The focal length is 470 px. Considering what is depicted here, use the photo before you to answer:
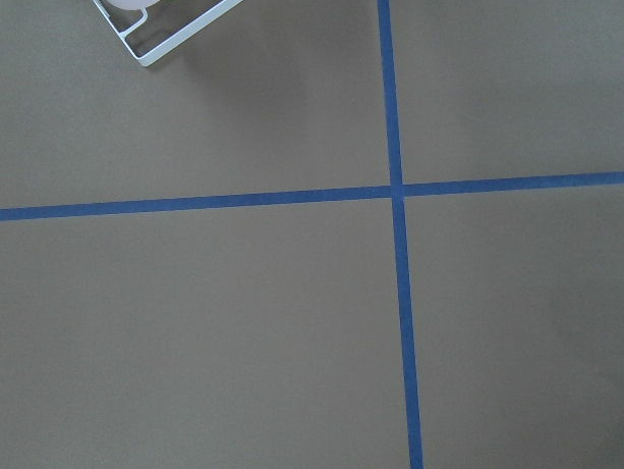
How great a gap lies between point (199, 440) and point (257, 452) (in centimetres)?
4.7

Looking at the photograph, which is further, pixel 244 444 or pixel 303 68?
pixel 303 68

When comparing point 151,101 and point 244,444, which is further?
point 151,101

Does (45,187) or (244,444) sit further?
(45,187)

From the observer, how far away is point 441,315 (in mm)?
375

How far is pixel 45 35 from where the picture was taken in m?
0.409

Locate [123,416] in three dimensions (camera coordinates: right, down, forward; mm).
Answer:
(-151, 146, 378)

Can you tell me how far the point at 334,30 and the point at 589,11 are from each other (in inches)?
8.31

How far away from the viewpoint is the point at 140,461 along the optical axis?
375mm

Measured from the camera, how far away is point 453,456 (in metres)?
0.366

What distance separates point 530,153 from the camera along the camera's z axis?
38.2 cm

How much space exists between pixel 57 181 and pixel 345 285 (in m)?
0.256

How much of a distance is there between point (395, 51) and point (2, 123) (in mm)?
339

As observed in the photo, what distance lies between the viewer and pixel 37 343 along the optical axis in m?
0.386

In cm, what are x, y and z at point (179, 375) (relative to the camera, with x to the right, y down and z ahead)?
(-10.6, 11.3, 37.9)

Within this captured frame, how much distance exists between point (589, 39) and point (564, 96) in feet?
0.175

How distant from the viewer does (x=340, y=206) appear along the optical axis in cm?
38.5

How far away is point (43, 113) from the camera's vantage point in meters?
0.403

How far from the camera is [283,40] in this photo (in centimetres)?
39.9

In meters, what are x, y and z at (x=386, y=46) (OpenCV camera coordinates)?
(0.062, -0.156, 0.395)

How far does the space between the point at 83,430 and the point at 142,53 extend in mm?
315
